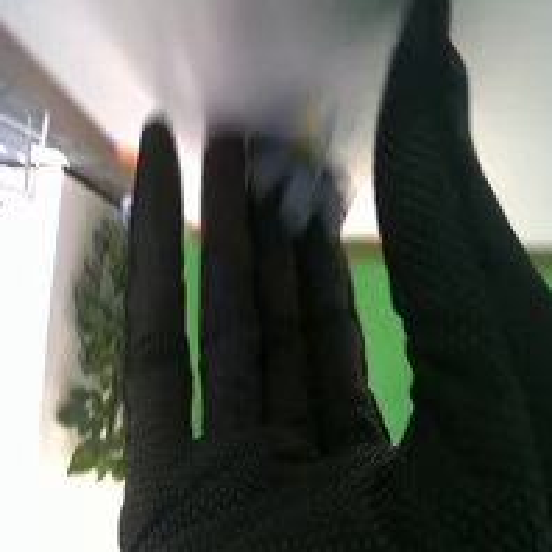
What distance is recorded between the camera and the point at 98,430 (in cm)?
263.2

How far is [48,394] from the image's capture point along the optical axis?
2.39 meters

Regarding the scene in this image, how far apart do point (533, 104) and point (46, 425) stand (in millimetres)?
3040

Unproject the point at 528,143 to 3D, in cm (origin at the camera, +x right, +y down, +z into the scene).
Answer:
(10.5, -3.1, 13.3)

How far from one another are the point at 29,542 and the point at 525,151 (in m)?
3.21

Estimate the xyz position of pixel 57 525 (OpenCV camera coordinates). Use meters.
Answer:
(-1.767, 1.133, 2.484)

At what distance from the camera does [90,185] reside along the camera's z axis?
251.0 centimetres

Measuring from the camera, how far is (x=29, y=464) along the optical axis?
2.33 metres

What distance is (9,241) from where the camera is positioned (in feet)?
7.10

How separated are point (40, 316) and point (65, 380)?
0.35m

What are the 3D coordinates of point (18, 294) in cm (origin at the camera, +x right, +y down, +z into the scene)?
(-189.1, 7.5, 222.4)

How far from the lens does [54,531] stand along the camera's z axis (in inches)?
97.24

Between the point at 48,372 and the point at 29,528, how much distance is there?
67.8cm

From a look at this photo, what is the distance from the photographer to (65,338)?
2449 millimetres

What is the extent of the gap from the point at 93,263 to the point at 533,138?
2.93 meters

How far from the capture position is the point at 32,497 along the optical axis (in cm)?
235.2

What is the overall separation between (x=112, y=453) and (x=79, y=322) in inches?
27.87

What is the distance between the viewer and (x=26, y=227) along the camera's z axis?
7.302 ft
